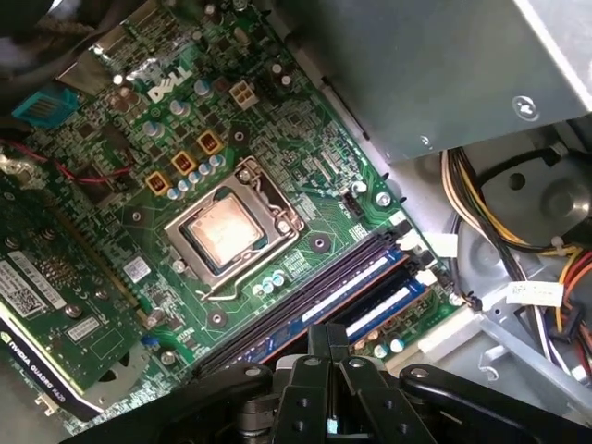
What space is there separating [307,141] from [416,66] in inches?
3.98

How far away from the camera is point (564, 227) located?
21.8 cm

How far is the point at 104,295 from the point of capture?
189 mm

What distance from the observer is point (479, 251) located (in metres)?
0.219

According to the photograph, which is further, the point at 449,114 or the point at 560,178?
the point at 560,178

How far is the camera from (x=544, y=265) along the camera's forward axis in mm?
212

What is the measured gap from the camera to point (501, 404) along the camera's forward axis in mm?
91

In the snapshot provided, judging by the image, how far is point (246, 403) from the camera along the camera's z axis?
0.331ft

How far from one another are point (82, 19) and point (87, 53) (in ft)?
0.213

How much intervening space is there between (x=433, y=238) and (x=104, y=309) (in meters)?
0.182

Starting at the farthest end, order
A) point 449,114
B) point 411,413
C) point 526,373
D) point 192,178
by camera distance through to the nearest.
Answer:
1. point 526,373
2. point 192,178
3. point 449,114
4. point 411,413

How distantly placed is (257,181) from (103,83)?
100mm

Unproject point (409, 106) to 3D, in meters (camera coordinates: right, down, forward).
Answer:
(0.041, -0.043, 0.131)

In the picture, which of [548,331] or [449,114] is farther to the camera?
[548,331]

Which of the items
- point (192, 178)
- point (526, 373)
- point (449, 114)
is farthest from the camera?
point (526, 373)

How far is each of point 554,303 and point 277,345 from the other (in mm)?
142

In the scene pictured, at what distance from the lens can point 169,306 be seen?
21.4 centimetres

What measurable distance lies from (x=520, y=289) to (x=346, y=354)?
11.4 centimetres

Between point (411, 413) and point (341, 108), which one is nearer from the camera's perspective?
point (411, 413)

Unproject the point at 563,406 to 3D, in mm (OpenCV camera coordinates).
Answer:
(133, 90, 180)

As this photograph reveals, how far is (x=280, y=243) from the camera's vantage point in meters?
0.207

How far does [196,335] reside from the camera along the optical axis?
21.6 centimetres

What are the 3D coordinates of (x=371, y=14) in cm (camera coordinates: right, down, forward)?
(2.3, -6.4, 11.0)
